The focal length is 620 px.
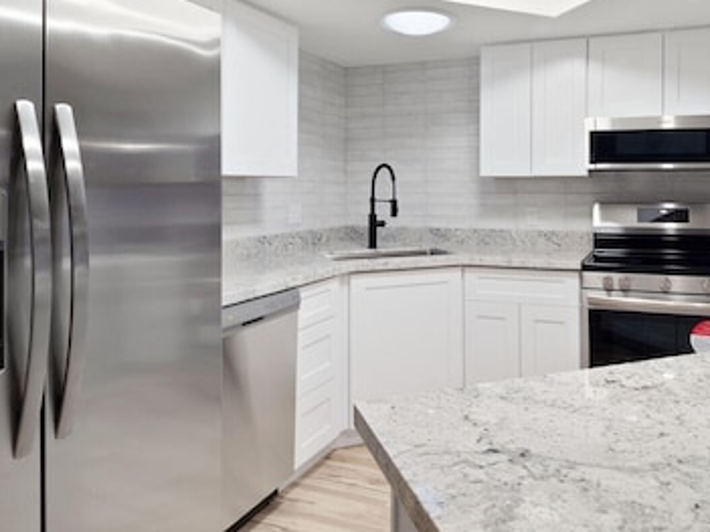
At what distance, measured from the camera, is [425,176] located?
397 cm

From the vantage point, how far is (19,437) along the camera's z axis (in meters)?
1.31

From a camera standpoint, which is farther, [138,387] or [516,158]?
[516,158]

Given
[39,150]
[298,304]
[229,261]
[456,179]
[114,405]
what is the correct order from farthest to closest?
1. [456,179]
2. [229,261]
3. [298,304]
4. [114,405]
5. [39,150]

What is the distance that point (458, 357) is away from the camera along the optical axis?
3309mm

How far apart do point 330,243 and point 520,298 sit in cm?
136

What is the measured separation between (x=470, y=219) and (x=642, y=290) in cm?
129

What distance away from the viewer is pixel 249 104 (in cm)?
277

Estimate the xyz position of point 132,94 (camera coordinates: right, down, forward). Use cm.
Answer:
(-51, -41, 152)

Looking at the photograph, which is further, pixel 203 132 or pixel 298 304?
pixel 298 304

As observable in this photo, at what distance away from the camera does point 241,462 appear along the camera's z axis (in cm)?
231

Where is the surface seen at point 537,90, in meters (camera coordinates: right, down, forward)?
(1.04, -1.00, 3.34)

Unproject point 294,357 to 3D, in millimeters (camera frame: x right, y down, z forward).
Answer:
(-232, 369, 2595)

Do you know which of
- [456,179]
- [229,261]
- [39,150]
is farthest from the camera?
[456,179]

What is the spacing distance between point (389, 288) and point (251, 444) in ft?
3.63

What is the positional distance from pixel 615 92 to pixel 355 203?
6.00ft

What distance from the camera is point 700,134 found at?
286 cm

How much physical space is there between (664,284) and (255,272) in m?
1.92

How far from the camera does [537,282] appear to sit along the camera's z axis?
3119 mm

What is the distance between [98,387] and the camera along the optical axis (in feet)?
4.85

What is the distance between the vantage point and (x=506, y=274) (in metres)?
3.21

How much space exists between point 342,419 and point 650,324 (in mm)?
1569
